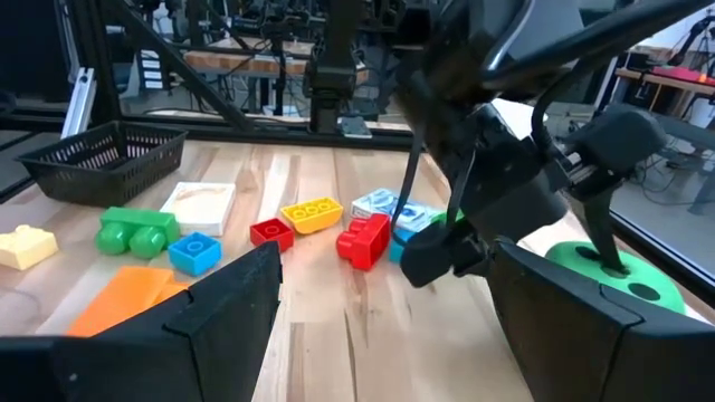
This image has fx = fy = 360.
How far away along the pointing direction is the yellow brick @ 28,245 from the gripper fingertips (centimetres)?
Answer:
roughly 17.8 centimetres
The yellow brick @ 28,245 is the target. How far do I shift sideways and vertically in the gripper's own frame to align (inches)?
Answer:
left 11.5 inches and down 3.6 inches
